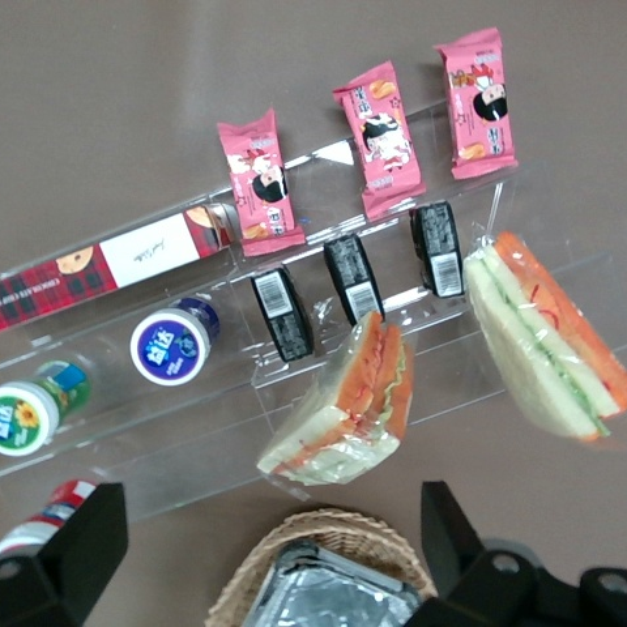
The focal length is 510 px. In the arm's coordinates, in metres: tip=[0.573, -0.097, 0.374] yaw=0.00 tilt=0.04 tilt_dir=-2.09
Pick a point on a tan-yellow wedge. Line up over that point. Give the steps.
Tan-yellow wedge: at (342, 412)
Where the gripper would land: (304, 333)
Error right in the image ≈ 0.025 m
Error up in the image ≈ -0.025 m
Image right, in the arm's axes = (cos(yaw), sin(yaw)) = (cos(0.00), sin(0.00)) = (1.000, 0.000)
Image up, in the arm's axes = (-sin(yaw), cos(yaw)) = (0.000, 1.000)
Move = error right × image right + error up × image up = 0.025 × (1.000, 0.000) + (-0.025) × (0.000, 1.000) = (0.025, -0.025) m
New position = tip + move = (0.573, -0.097) + (0.025, -0.025) = (0.598, -0.122) m
Length of the move = √(0.025² + (-0.025)²) = 0.035 m
Already lined up (within 0.02 m)? 0.035 ≥ 0.02, so no
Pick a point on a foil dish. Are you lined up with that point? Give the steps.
Foil dish: at (337, 594)
Where the gripper would land: (304, 333)
Error right in the image ≈ 0.025 m
Error up in the image ≈ -0.282 m
Image right, in the arm's axes = (cos(yaw), sin(yaw)) = (cos(0.00), sin(0.00)) = (1.000, 0.000)
Image up, in the arm's axes = (-sin(yaw), cos(yaw)) = (0.000, 1.000)
Move = error right × image right + error up × image up = 0.025 × (1.000, 0.000) + (-0.282) × (0.000, 1.000) = (0.025, -0.282) m
New position = tip + move = (0.573, -0.097) + (0.025, -0.282) = (0.598, -0.379) m
Length of the move = √(0.025² + (-0.282)²) = 0.283 m
Lined up (within 0.02 m)? 0.283 ≥ 0.02, so no
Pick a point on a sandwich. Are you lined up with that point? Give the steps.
Sandwich: at (553, 344)
Where the gripper would land: (304, 333)
Error right in the image ≈ 0.159 m
Error up in the image ≈ 0.005 m (as if seen from straight overhead; perspective puts the point's pixel below the landing spot)
Image right, in the arm's axes = (cos(yaw), sin(yaw)) = (cos(0.00), sin(0.00)) = (1.000, 0.000)
Image up, in the arm's axes = (-sin(yaw), cos(yaw)) = (0.000, 1.000)
Move = error right × image right + error up × image up = 0.159 × (1.000, 0.000) + 0.005 × (0.000, 1.000) = (0.159, 0.005) m
New position = tip + move = (0.573, -0.097) + (0.159, 0.005) = (0.732, -0.092) m
Length of the move = √(0.159² + 0.005²) = 0.159 m
Lined up (within 0.02 m)? 0.159 ≥ 0.02, so no
